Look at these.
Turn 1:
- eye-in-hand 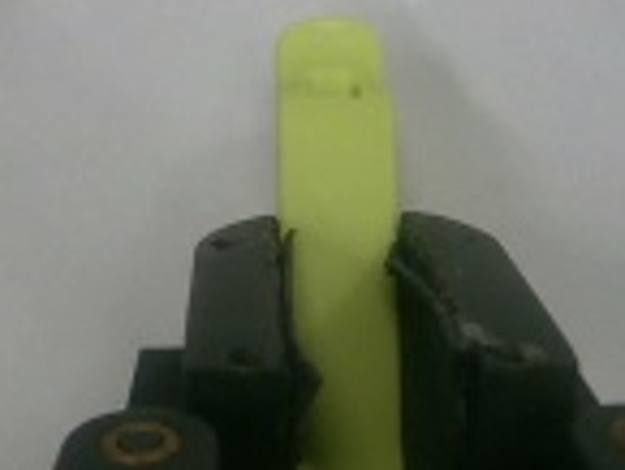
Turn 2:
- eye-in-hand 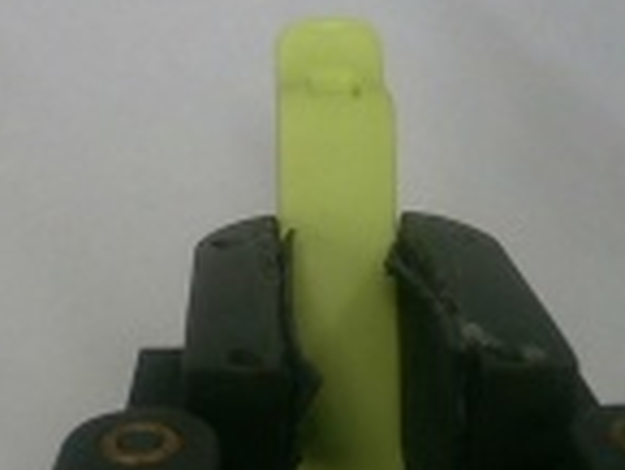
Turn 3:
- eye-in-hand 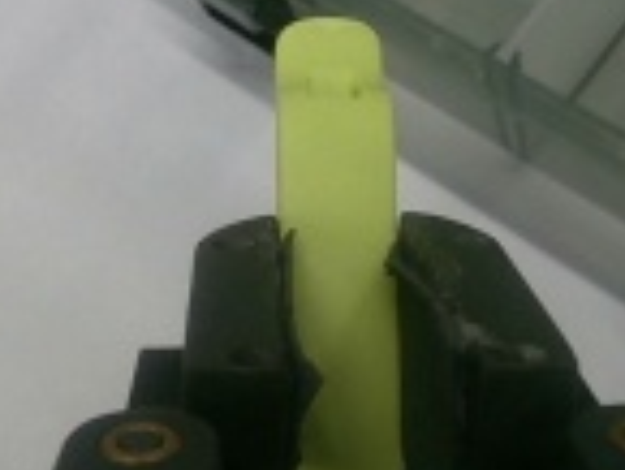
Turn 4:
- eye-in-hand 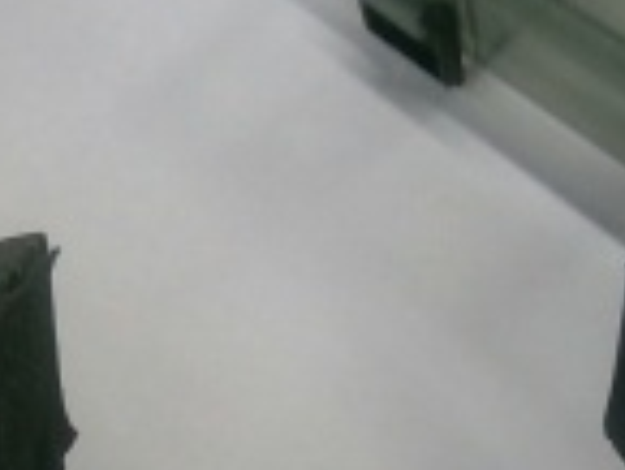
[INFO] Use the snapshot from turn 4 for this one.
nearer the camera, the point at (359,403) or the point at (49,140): The point at (359,403)
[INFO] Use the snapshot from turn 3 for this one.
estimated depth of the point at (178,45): 8.3 in
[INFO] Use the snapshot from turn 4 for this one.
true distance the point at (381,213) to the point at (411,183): 0.4 in
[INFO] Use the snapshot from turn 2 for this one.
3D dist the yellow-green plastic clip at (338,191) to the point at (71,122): 3.8 in
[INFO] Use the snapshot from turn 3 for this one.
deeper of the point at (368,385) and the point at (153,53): The point at (153,53)
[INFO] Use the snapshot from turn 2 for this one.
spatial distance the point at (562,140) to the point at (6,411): 4.1 in
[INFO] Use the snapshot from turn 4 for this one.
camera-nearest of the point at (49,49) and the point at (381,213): The point at (381,213)
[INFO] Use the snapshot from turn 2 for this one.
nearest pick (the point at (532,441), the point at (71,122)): The point at (532,441)
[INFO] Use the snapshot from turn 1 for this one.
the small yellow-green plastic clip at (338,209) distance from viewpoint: 3.7 in
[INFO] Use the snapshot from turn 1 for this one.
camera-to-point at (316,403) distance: 3.7 in
